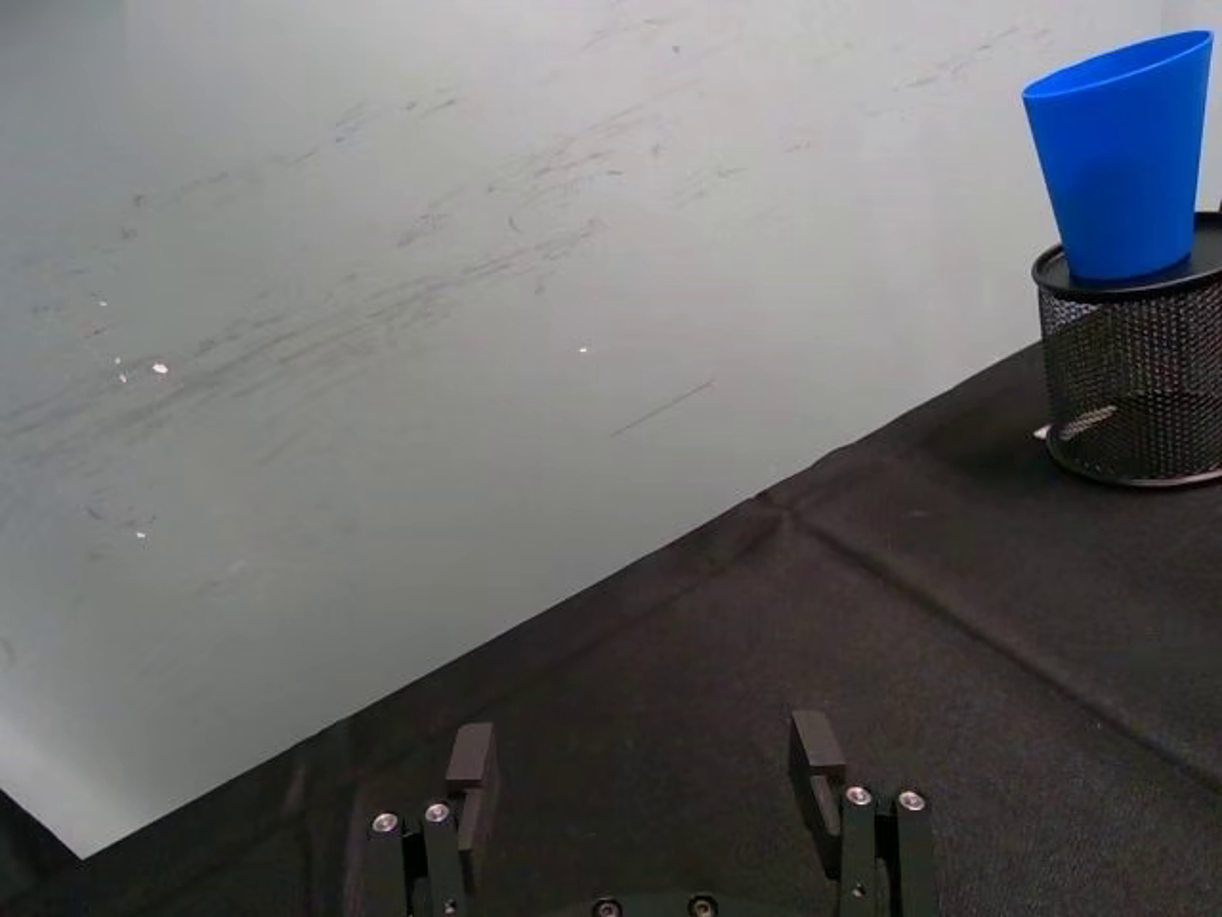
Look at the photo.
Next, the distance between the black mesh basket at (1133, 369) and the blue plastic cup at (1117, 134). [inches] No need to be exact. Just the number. 4
